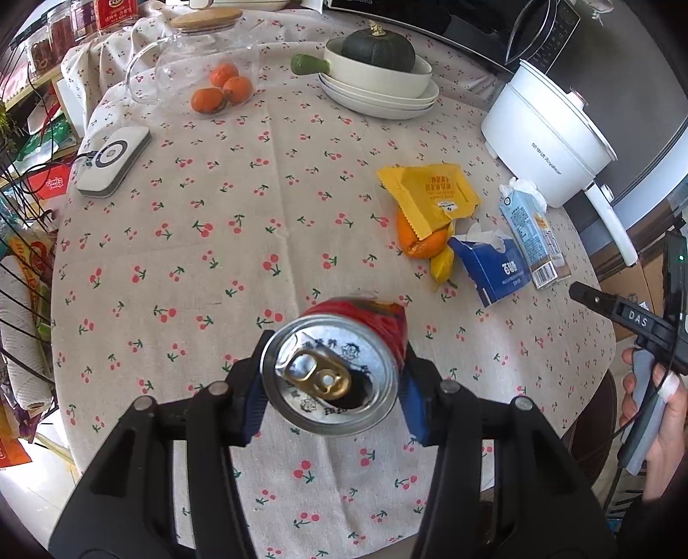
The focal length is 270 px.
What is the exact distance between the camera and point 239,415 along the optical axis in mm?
66

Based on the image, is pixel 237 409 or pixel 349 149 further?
pixel 349 149

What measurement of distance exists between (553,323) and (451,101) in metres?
0.416

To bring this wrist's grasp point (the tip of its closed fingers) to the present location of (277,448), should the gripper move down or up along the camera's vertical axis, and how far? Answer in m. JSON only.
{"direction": "down", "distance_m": 0.081}

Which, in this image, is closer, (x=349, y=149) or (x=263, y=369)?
(x=263, y=369)

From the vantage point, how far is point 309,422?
0.265ft

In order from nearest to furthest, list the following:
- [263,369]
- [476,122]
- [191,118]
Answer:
[263,369] < [191,118] < [476,122]

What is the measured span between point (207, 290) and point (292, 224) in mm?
87

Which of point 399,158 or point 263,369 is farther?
point 399,158

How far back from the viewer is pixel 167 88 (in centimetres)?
24.9

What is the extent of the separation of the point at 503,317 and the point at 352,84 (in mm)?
309

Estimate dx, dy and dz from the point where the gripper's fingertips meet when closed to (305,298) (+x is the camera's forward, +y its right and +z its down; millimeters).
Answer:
(60, -19, -15)

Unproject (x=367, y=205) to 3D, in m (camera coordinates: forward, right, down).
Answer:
(0.240, 0.032, -0.061)

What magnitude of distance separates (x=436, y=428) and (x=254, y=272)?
0.161 meters

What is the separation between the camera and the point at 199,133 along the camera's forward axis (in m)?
0.236

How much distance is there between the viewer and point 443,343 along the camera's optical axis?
0.653 feet

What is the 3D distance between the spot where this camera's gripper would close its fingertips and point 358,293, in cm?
7.6

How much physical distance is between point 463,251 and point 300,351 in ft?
0.548

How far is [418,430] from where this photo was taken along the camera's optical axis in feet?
0.221

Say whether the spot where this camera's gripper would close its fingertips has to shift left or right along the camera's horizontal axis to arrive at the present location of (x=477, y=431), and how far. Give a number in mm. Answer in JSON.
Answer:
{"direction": "right", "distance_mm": 39}

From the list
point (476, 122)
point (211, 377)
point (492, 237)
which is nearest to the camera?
point (211, 377)

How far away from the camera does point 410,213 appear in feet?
0.683

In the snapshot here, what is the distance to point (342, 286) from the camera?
0.661ft

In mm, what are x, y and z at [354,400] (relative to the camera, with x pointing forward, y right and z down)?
(80, 7, 43)

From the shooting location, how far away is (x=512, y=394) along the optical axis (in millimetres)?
178

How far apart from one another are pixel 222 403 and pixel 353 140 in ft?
0.952

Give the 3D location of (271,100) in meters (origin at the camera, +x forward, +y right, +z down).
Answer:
(0.281, -0.079, -0.218)
